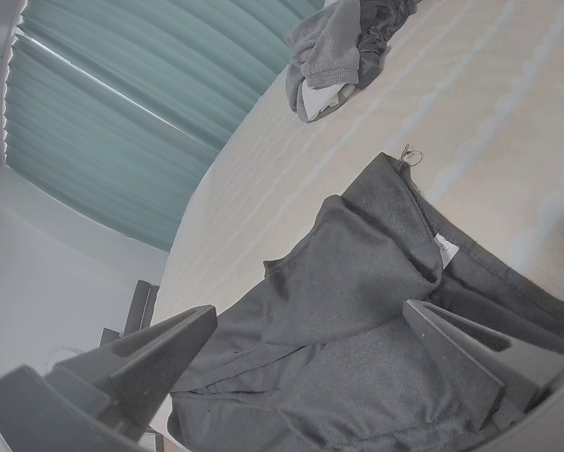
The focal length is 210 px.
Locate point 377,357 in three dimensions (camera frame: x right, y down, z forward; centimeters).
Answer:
(5.9, 8.7, 11.5)

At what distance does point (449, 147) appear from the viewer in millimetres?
129

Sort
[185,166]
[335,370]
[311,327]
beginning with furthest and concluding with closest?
[185,166]
[311,327]
[335,370]

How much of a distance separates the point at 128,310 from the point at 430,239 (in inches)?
116.99

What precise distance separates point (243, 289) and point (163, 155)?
5.882 ft

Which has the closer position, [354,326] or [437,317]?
[437,317]

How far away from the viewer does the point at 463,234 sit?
0.104m

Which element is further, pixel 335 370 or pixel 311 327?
pixel 311 327

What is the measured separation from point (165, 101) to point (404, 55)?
1691 mm

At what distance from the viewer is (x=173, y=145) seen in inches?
62.25

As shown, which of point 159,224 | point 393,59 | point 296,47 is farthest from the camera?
point 159,224

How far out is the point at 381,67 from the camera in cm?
24.2

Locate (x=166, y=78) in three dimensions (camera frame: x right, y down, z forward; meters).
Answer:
(-0.880, -1.041, 1.184)

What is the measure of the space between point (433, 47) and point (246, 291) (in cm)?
43.5

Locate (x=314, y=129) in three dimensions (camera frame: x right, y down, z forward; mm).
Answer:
(55, -169, 334)

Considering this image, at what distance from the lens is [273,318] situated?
0.201 metres

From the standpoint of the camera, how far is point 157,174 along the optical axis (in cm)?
175.8

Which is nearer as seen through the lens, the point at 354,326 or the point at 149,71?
the point at 354,326

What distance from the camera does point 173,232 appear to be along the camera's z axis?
231.4 centimetres

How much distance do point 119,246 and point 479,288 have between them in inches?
115.31

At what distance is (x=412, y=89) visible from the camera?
17.9 centimetres

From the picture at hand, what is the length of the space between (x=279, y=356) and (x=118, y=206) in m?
2.531

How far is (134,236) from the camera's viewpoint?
90.10 inches
